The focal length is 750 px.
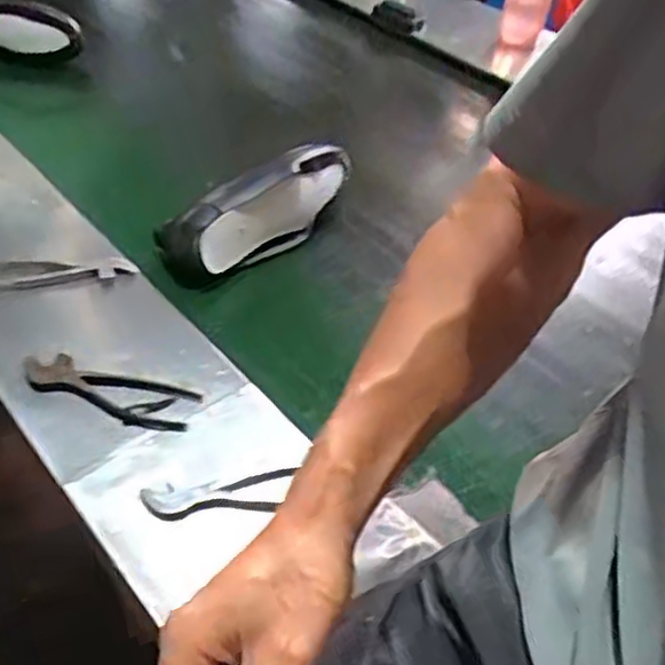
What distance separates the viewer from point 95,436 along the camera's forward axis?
2.417 feet

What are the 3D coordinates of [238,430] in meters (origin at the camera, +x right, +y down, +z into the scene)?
(-0.095, 0.100, 0.749)

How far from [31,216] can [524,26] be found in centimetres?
94.1

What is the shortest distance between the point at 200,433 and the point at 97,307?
227mm

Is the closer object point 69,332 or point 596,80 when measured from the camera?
point 596,80

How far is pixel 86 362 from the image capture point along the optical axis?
2.618 feet

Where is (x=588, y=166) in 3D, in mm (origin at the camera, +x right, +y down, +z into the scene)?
(116, -75, 364)

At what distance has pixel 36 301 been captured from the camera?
86.6 cm

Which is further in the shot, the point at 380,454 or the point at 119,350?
the point at 119,350

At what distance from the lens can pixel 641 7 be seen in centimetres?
32.0

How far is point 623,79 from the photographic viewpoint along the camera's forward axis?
1.110 ft

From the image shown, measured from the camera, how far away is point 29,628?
50.38 inches

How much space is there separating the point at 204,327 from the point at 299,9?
871mm

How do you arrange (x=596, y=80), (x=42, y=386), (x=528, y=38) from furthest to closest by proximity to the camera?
(x=528, y=38) → (x=42, y=386) → (x=596, y=80)

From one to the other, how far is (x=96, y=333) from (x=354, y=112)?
1136 millimetres

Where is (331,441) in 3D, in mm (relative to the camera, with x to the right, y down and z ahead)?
(-1, 56, 385)

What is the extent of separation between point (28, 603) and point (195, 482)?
0.816 metres

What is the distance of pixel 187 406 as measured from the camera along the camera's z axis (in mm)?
768

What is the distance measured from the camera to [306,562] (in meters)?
0.348

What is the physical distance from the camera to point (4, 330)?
824mm

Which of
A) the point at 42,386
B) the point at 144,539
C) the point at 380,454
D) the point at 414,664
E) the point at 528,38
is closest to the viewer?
the point at 380,454

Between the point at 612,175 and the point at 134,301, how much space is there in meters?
0.630

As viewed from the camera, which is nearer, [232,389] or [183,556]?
[183,556]
